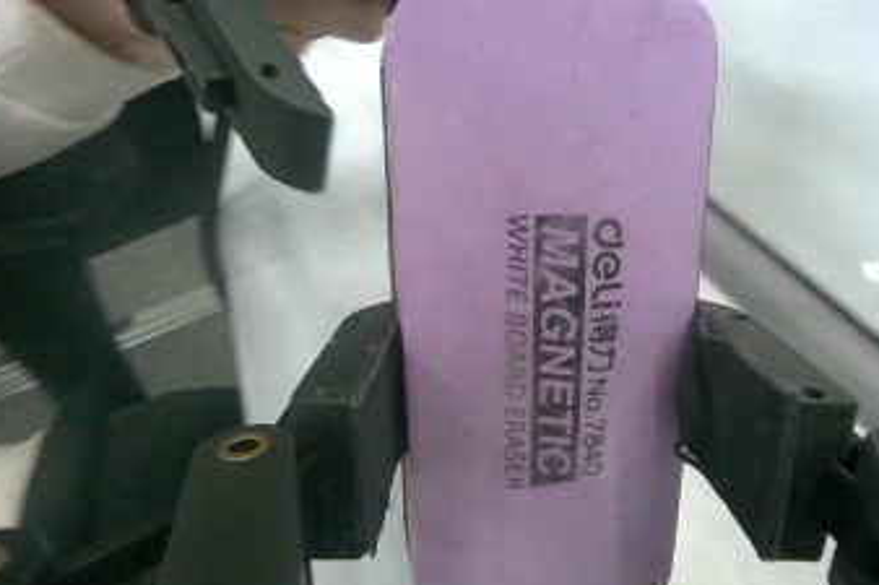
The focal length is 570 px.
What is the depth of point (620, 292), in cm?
9.3
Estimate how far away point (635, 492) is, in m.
0.102
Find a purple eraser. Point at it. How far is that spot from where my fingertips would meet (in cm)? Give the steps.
Where the fingertips would meet: at (537, 354), depth ~ 11.2 cm
Purple eraser: at (550, 92), depth ~ 8.7 cm
Forward = object depth - fingertip depth = 8.7 - 11.2 = -2.5 cm
Right of the fingertips ~ 0.0 cm
Down from the fingertips ~ -4.3 cm
Straight-line distance = sqrt(forward**2 + right**2 + down**2) = sqrt((-2.5)**2 + 0.0**2 + (-4.3)**2) = 5.0 cm
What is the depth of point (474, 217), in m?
0.090
